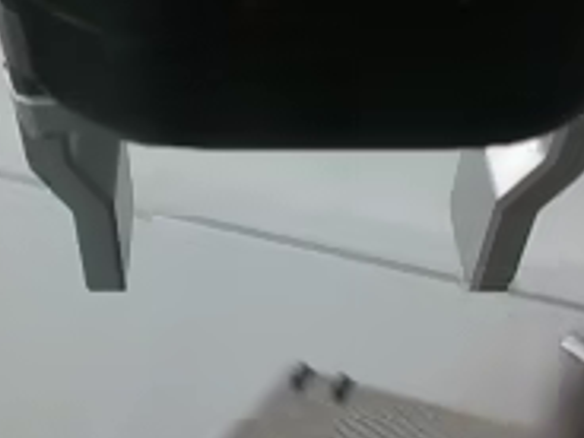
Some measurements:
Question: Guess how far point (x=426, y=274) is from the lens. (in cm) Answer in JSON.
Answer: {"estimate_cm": 113.4}

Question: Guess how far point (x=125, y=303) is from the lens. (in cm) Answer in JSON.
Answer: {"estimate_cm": 121.4}

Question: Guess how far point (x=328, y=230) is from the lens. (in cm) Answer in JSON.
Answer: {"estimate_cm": 120.7}

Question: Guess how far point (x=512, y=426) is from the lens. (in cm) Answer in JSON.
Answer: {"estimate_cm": 69.1}

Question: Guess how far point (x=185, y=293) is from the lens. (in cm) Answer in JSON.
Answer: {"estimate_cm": 119.7}

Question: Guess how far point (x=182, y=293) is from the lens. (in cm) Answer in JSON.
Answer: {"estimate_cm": 119.8}

